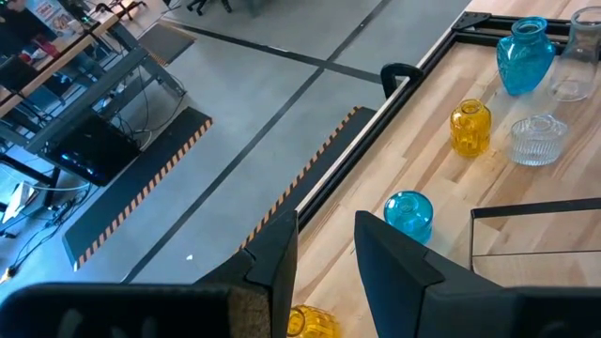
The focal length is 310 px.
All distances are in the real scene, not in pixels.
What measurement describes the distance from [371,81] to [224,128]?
116.2 centimetres

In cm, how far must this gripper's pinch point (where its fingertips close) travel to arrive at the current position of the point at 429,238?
43.1

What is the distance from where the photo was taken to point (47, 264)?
234.7 cm

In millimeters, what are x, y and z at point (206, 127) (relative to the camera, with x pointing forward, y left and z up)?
(2502, 793, 365)

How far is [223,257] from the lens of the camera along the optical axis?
1713 millimetres

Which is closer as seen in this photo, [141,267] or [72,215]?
[141,267]

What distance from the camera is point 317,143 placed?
190.5 cm

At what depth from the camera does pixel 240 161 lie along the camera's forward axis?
2102 mm

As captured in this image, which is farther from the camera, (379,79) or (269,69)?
(269,69)

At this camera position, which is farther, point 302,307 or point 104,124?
point 104,124

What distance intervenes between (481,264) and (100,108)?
10.140 ft

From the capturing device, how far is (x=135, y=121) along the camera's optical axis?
2942 mm

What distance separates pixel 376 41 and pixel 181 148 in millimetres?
1727

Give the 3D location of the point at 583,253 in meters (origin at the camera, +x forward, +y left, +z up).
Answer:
(0.363, -0.339, -0.098)

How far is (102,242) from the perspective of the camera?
222.0 centimetres

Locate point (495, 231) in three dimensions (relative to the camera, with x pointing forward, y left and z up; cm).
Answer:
(45.5, -29.1, -9.0)

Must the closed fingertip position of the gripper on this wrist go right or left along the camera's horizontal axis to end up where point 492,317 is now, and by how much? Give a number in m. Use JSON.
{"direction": "right", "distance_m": 0.016}

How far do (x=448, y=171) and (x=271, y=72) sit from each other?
89.03 inches

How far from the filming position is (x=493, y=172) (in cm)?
50.5

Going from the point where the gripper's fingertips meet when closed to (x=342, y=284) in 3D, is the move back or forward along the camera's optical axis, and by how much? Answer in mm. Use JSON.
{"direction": "forward", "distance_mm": 394}

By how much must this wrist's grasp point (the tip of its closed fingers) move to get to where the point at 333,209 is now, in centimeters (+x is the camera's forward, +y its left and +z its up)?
(47.9, -5.0, -5.5)

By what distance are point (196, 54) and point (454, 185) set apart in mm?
3433

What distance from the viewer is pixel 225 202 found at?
1.947 m

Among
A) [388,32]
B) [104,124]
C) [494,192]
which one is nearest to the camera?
[494,192]

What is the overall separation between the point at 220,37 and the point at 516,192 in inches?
139.20

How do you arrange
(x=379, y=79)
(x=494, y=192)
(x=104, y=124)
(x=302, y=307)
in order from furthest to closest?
(x=104, y=124) → (x=379, y=79) → (x=494, y=192) → (x=302, y=307)

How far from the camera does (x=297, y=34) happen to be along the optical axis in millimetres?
2761
